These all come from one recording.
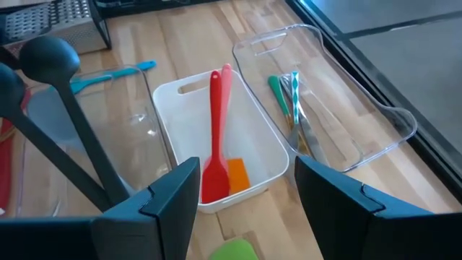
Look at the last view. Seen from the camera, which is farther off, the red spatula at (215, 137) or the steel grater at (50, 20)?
The steel grater.
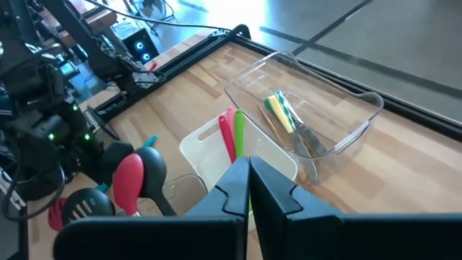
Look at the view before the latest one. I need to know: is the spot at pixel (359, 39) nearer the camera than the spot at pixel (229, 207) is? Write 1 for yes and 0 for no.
0
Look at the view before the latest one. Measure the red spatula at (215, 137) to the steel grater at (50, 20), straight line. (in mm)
~419 millimetres.
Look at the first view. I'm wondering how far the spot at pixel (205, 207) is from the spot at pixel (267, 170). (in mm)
~125 millimetres.
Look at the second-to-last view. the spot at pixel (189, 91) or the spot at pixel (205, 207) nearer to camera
The spot at pixel (205, 207).
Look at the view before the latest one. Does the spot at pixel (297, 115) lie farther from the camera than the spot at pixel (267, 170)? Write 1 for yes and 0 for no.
1
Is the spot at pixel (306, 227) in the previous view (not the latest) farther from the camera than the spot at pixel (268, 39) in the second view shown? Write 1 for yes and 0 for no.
0
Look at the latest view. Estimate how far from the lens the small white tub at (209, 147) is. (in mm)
~488 millimetres.
